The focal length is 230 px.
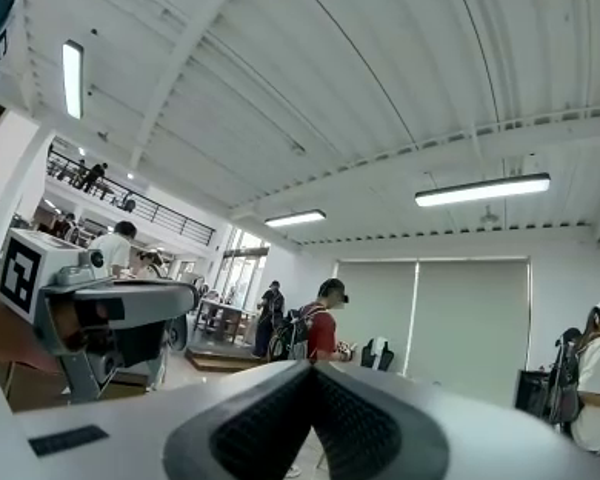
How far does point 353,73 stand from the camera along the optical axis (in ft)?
4.508

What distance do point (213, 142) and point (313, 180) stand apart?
124.6cm

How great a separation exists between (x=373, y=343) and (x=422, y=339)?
2.560ft

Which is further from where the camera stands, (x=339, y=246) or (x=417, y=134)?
(x=339, y=246)

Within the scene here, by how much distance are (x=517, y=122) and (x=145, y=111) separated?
3376 mm

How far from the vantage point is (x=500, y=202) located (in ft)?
6.972

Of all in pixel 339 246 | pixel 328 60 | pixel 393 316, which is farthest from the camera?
pixel 339 246

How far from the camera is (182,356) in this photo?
11.791 feet

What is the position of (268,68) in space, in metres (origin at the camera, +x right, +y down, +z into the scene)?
(-0.242, -1.233, 1.481)

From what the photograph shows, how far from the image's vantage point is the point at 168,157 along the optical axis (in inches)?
117.13

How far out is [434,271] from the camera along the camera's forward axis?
134.20 inches

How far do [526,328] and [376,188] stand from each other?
2755 mm

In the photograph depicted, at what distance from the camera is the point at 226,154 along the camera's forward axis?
267.0cm

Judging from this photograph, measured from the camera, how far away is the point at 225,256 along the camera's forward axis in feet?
19.963

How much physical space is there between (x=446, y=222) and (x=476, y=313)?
4.567 ft

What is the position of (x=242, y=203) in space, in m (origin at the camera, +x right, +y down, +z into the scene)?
(-1.009, -0.634, 4.032)

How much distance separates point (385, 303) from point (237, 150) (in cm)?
331.9

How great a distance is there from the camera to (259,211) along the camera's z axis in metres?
3.765

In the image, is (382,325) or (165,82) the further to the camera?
(382,325)

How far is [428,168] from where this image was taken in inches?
73.33

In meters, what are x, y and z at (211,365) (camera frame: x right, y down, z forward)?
(-1.469, 2.018, 3.406)

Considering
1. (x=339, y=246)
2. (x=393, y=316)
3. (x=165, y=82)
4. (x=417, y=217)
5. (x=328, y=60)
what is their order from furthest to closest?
(x=339, y=246) > (x=393, y=316) > (x=417, y=217) > (x=165, y=82) > (x=328, y=60)

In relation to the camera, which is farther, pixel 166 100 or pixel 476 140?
pixel 166 100
